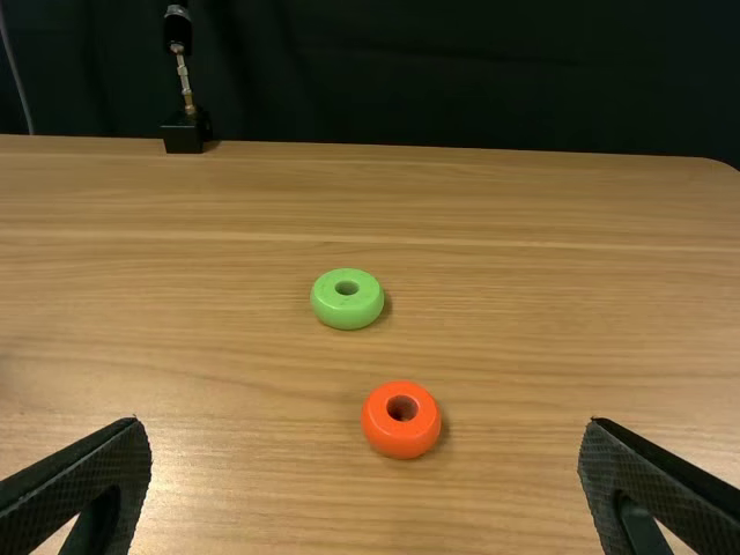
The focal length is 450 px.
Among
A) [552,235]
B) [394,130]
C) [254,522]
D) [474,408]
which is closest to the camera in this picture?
[254,522]

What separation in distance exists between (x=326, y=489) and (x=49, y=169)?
50.7cm

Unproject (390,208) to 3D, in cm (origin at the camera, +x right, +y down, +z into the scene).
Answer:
(2.8, -7.2, 45.9)

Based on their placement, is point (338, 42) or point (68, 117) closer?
point (338, 42)

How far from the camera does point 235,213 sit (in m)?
0.445

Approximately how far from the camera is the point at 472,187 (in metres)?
0.502

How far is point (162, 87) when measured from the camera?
26.80 inches

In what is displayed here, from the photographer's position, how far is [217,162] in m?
0.540

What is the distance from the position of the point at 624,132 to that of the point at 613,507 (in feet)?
2.373

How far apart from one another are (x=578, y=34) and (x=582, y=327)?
473 mm

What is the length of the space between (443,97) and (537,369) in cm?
49.3

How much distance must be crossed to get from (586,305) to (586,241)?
0.331 feet

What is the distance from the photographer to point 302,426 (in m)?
0.256

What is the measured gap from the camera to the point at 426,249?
403 mm

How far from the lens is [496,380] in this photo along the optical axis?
286mm

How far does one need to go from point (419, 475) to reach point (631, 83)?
0.646m

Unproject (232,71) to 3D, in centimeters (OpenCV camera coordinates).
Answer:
(-19.5, -31.4, 67.1)

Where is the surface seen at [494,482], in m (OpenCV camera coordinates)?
(0.068, 0.106, 0.232)

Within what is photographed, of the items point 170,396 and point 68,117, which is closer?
point 170,396

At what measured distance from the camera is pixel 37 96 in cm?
70.6

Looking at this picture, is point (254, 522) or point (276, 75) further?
point (276, 75)

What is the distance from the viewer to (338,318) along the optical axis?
310mm

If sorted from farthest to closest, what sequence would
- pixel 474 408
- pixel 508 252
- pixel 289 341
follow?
pixel 508 252, pixel 289 341, pixel 474 408
